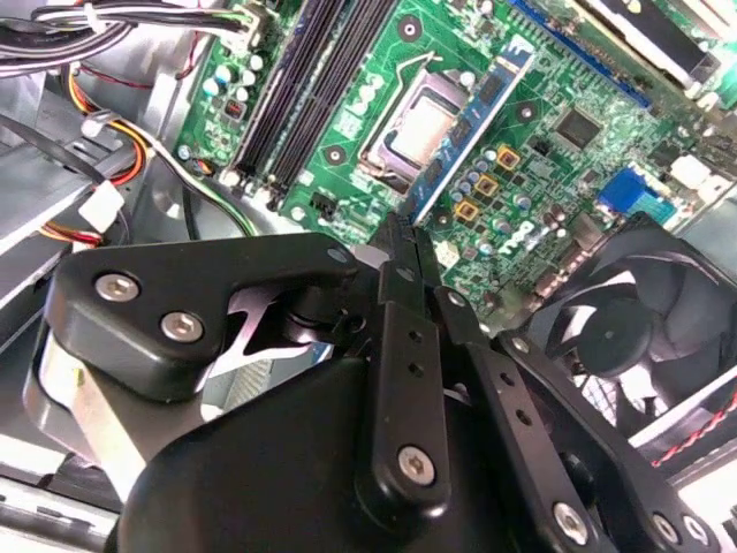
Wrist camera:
- What's the distance from my viewpoint to the point at (243, 247)? Round it. Don't use digits.
- Ten centimetres.
- What's the distance from my viewpoint to the CPU socket at (417, 126)? Round it. Don't use digits.
- Twenty-four centimetres.
- What's the distance from my viewpoint to the point at (355, 221)? Round it. Don't use digits.
- Twenty-eight centimetres.
- What's the distance from my viewpoint to the point at (439, 201)? Round it. Don't use digits.
- Twenty-seven centimetres.
- What's the distance from my viewpoint to the point at (711, 418)? Round it. Don't use digits.
- Fifteen centimetres.
- What's the distance from my viewpoint to the point at (343, 364)? Round it. Don't use digits.
- Nine centimetres.
- Say the depth of the point at (546, 252). Round it. Don't use digits.
- Twenty-nine centimetres.
- What's the depth to the point at (480, 281)? Round it. Don't use digits.
- Thirty centimetres.
